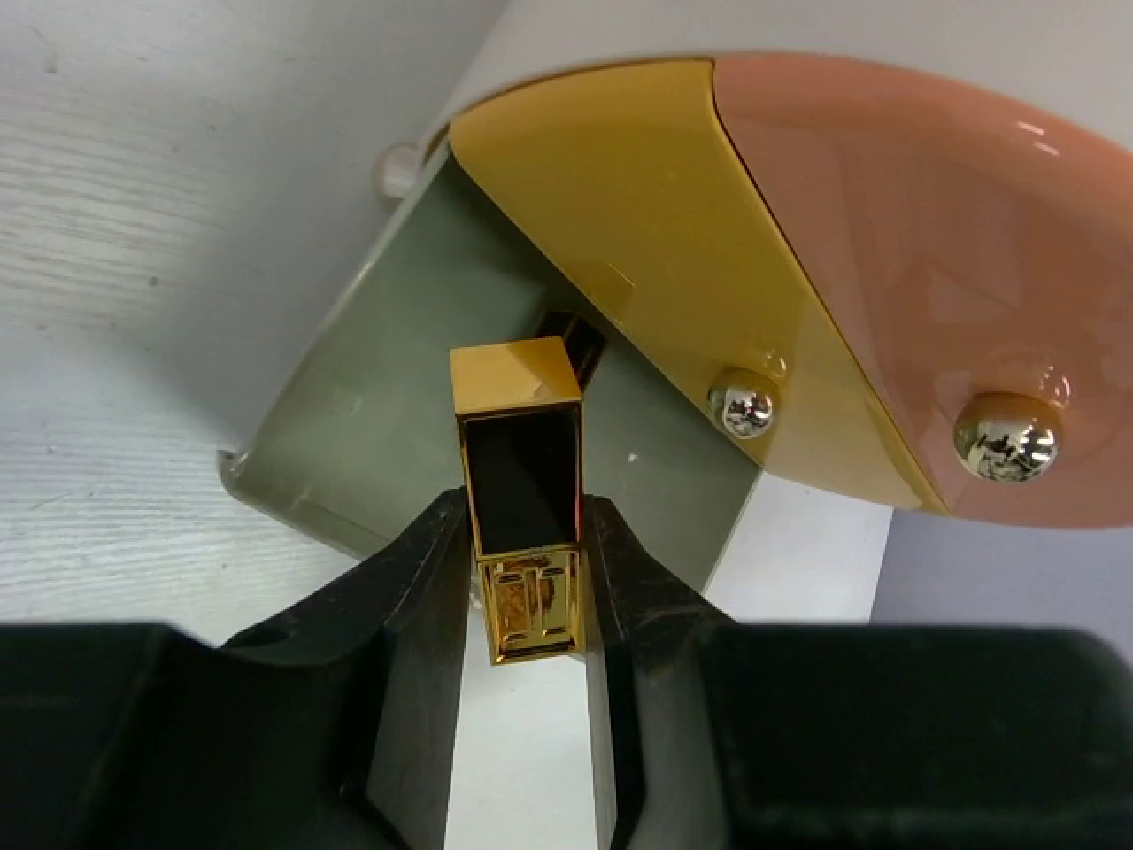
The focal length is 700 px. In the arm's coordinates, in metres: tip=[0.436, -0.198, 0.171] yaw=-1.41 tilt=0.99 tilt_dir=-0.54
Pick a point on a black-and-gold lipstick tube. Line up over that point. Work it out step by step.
Black-and-gold lipstick tube: at (519, 487)
Where the gripper would land: (528, 510)
Offset right in the picture ≈ -0.012 m
Offset up in the picture ≈ 0.010 m
Picture right, in the arm's axes = (cos(yaw), sin(yaw)) = (cos(-1.41), sin(-1.41)) = (0.160, -0.987)
Picture up, in the arm's axes = (-sin(yaw), cos(yaw)) = (0.987, 0.160)
Move = offset right × picture right + offset up × picture up = -0.012 × (0.160, -0.987) + 0.010 × (0.987, 0.160) = (0.008, 0.013) m
Target = tip + move = (0.436, -0.198) + (0.008, 0.013) = (0.444, -0.185) m
Distance to move = √(0.008² + 0.013²) = 0.015 m
Already lined up (within 0.02 m)? 0.015 < 0.02, so yes
